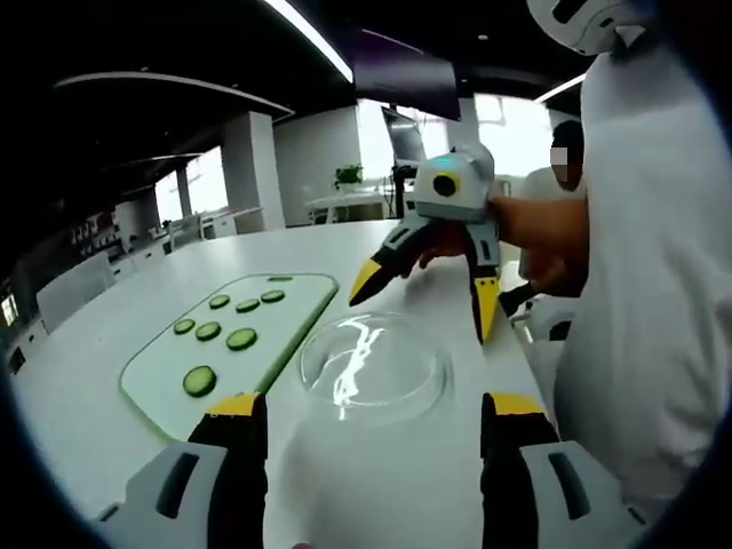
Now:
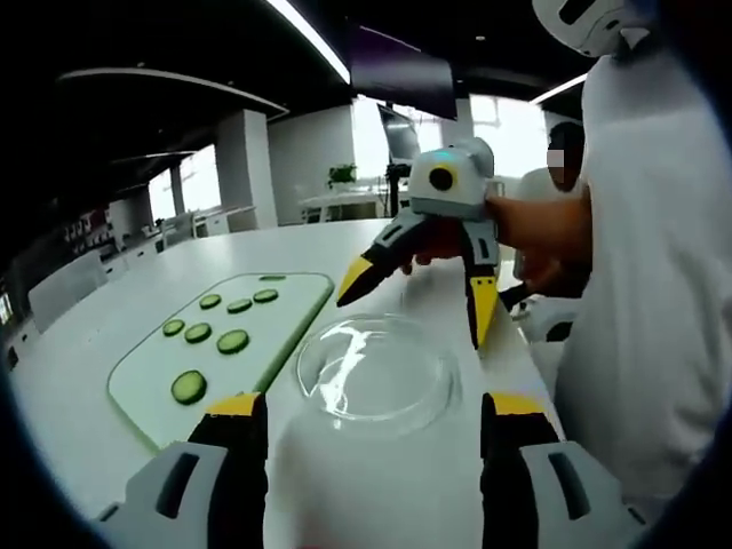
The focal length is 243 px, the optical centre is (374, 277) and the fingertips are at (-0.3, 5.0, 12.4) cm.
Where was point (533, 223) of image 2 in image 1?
[535, 223]
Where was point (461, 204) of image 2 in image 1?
[464, 208]
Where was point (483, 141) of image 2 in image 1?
[483, 146]
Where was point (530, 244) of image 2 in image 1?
[533, 243]
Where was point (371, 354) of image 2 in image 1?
[372, 350]
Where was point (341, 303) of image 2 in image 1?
[353, 303]
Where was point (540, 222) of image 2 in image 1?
[542, 222]
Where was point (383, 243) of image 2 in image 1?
[391, 245]
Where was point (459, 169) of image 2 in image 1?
[461, 176]
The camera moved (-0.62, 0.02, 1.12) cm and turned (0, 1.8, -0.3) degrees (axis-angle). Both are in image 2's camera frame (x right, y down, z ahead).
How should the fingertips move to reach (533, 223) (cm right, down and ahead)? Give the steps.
Same point in image 1: (535, 223)
Lens distortion: too large to triangulate
Depth by eye ≈ 24.7 cm
Right of the camera ≈ 19.7 cm
Down from the camera ≈ -6.7 cm
From the fingertips = (right, down, depth) - fingertips = (19.7, -6.7, 24.7) - (-0.3, 5.0, 12.4) = (20.0, -11.7, 12.3) cm
Between the fingers? no
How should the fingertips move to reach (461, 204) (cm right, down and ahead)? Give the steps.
Same point in image 1: (464, 208)
Lens distortion: small
Corrected for the turn = (464, 208) rotated by (0, -1.8, 0.3) degrees = (456, 209)
Parallax in x = 456 - 461 = -5 px, too small to triangulate
Depth by eye ≈ 20.6 cm
Right of the camera ≈ 8.1 cm
Down from the camera ≈ -6.8 cm
From the fingertips = (right, down, depth) - fingertips = (8.1, -6.8, 20.6) - (-0.3, 5.0, 12.4) = (8.4, -11.8, 8.2) cm
Between the fingers? no
